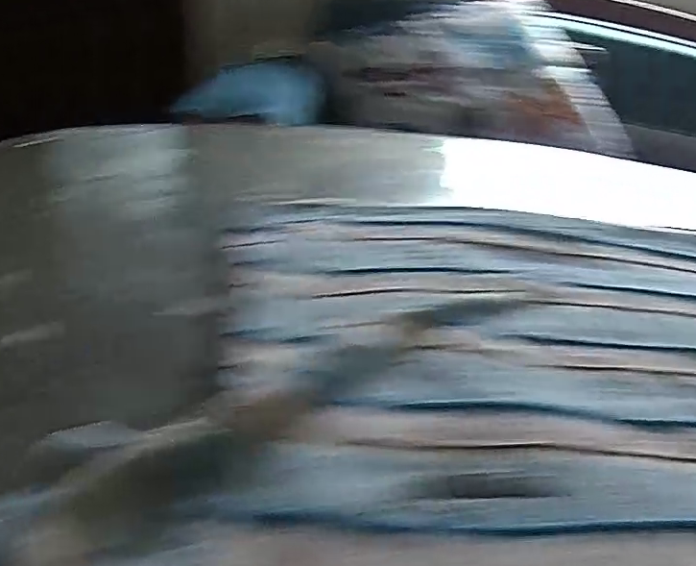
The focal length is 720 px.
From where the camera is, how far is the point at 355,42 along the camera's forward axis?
1672 mm

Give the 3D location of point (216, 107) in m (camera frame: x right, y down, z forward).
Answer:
(-0.244, -0.342, 1.320)

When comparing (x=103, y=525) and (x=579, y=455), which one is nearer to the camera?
(x=103, y=525)

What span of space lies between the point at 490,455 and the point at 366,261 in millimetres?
165

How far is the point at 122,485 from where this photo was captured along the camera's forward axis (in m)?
0.222

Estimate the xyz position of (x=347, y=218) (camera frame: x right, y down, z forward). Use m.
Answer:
(-0.001, -0.041, 0.452)

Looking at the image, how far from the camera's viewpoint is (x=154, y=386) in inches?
11.55

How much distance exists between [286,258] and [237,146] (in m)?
0.256

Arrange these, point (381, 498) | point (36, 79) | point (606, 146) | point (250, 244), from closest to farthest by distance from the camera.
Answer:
1. point (381, 498)
2. point (250, 244)
3. point (606, 146)
4. point (36, 79)

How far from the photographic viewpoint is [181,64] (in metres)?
2.147

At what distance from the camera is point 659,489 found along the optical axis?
0.242 m

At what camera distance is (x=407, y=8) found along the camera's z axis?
1.899 m

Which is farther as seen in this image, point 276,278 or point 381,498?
point 276,278

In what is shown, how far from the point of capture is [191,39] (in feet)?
6.637

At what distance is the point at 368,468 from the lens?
24.4cm

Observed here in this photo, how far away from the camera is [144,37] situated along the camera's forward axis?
7.036 ft

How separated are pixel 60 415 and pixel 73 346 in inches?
2.14

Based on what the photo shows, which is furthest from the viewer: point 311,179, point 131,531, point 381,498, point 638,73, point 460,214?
point 638,73

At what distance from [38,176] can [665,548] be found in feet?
1.754

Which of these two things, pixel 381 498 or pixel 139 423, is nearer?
pixel 381 498

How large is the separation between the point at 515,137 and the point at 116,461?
147.6cm

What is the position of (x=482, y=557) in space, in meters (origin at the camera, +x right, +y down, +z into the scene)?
(0.043, 0.085, 0.209)

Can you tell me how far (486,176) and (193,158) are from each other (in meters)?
0.238
